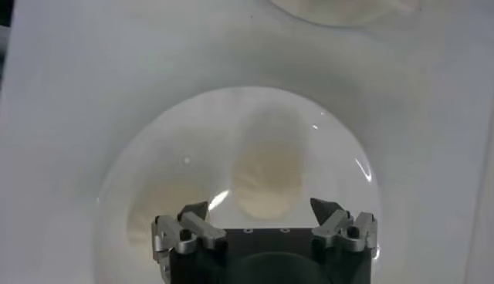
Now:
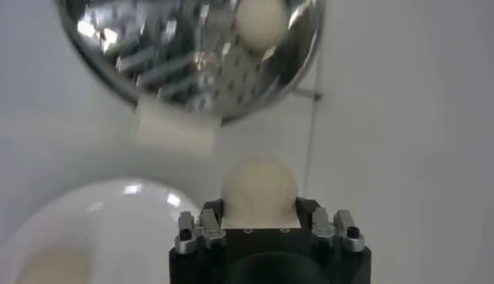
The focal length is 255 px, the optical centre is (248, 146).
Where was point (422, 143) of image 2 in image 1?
out of view
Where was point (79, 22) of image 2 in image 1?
out of view
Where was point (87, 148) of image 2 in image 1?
[204, 47]
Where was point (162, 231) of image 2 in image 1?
[302, 175]
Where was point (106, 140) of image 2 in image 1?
[229, 37]
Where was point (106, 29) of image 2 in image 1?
out of view
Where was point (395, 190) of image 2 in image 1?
out of view
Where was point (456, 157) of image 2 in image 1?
out of view
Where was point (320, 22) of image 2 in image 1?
out of view
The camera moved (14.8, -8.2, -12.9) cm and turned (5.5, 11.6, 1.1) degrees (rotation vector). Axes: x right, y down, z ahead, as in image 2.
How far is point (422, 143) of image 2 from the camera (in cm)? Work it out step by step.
In image 1: out of view, so can't triangulate
Estimated depth ≈ 70.9 cm
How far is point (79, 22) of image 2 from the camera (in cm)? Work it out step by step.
In image 1: out of view, so can't triangulate
Estimated depth ≈ 26.6 cm
